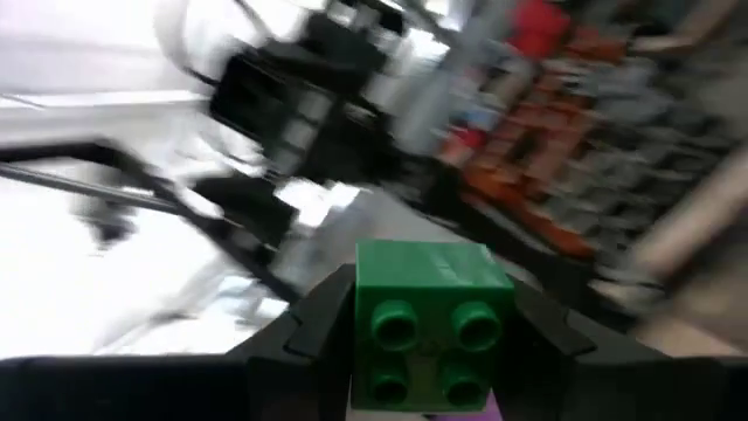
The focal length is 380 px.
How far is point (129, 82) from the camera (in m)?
2.119
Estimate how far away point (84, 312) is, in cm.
275.1
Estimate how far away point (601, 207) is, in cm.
197.8
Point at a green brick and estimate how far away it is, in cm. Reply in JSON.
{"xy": [435, 288], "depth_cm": 7.6}
